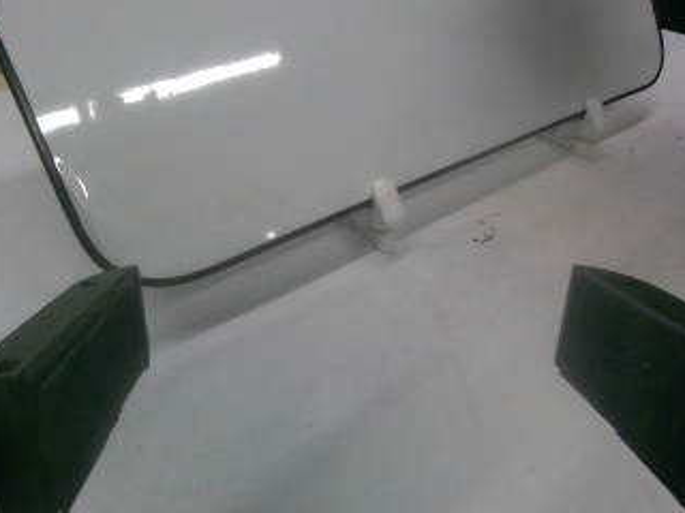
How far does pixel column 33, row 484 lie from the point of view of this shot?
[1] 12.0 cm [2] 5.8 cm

2

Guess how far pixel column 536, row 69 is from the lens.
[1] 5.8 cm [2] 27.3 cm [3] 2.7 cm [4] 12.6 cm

2

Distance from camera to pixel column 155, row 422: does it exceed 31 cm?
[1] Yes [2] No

2

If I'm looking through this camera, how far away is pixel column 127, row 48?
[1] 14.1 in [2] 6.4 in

2

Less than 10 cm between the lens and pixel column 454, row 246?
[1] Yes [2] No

2

